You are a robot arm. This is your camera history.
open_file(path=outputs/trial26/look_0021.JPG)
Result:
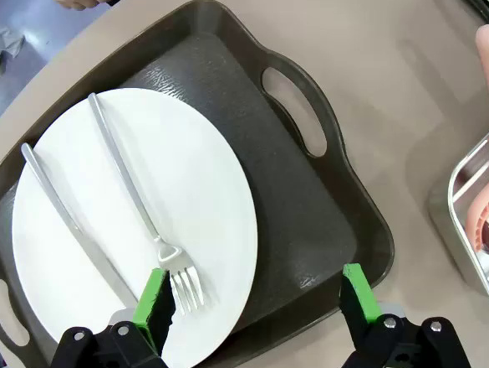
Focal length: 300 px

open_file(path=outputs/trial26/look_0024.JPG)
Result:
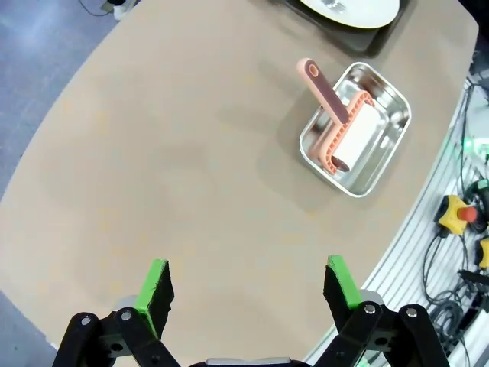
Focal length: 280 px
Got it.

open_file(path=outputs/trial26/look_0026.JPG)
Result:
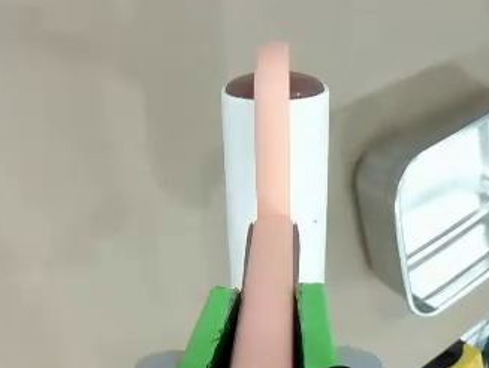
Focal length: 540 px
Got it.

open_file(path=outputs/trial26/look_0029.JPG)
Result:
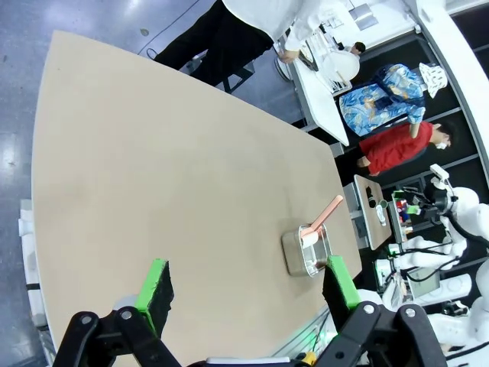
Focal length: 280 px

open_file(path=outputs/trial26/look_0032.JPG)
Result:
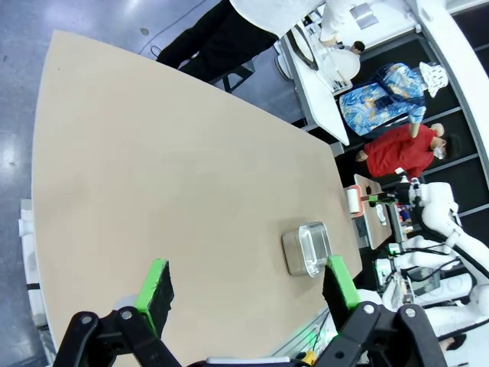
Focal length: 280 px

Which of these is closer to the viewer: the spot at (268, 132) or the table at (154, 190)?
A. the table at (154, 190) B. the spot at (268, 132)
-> A
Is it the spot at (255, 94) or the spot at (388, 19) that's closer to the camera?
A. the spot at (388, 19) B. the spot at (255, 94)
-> B
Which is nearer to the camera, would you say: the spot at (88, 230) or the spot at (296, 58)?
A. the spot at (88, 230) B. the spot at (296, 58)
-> A
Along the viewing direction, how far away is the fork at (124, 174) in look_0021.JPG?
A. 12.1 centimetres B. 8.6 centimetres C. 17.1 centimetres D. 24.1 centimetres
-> D
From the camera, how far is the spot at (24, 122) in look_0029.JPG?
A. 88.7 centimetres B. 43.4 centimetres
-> A
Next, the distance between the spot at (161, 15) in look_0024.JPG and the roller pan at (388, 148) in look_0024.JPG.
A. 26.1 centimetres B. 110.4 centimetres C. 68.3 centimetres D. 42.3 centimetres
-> D
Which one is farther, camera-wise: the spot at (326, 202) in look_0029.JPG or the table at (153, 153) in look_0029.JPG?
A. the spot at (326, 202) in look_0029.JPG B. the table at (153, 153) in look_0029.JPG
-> A
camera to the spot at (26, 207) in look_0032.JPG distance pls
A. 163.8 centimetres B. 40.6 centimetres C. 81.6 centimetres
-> C
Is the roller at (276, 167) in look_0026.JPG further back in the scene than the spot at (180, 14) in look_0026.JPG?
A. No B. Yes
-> A
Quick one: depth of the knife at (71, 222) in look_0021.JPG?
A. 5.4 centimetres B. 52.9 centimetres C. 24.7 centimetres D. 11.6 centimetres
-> C
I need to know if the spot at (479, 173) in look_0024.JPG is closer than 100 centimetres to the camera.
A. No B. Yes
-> B
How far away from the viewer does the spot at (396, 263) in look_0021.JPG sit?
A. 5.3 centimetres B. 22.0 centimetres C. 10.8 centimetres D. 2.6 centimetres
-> B
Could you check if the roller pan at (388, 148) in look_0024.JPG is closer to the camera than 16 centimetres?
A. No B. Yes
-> A
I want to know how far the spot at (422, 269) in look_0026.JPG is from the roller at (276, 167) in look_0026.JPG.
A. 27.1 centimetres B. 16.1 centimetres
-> A
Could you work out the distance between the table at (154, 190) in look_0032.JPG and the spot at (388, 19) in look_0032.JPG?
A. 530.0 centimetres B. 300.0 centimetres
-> A
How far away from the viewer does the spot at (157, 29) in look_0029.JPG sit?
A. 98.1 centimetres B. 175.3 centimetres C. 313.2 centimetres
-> B
